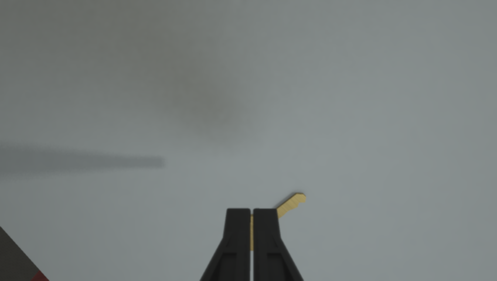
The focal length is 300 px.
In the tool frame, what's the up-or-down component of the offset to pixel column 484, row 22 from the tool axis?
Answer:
3.2 inches up
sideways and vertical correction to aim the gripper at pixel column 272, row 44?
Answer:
0.4 inches to the right, 2.8 inches up
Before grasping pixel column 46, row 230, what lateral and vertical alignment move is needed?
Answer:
5.5 inches to the left, 2.0 inches down
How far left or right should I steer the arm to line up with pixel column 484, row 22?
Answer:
4.7 inches to the right
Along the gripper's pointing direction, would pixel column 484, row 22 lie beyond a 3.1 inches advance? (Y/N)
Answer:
N
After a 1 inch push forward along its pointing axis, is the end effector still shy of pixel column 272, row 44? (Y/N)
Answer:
Y
